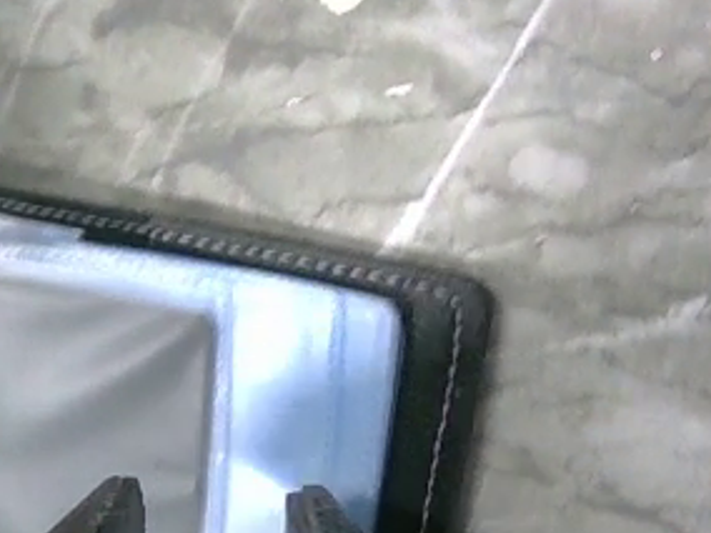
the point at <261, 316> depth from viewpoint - 0.151 m
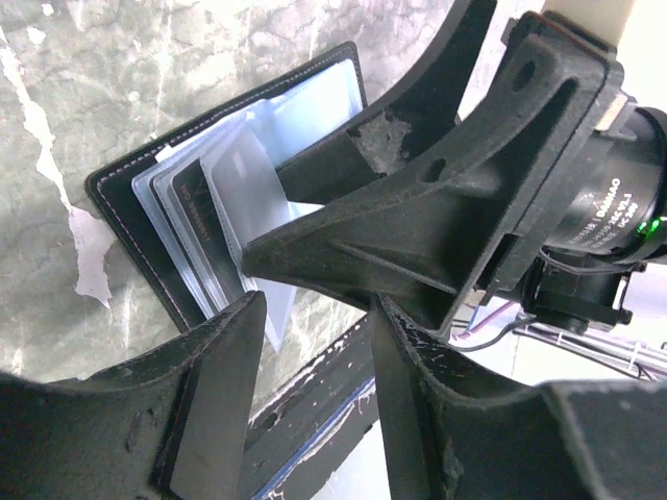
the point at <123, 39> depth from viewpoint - 0.138 m
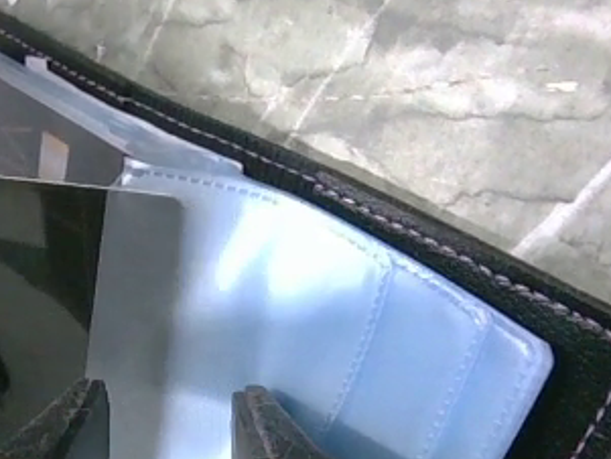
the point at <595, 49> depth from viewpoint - 0.110 m
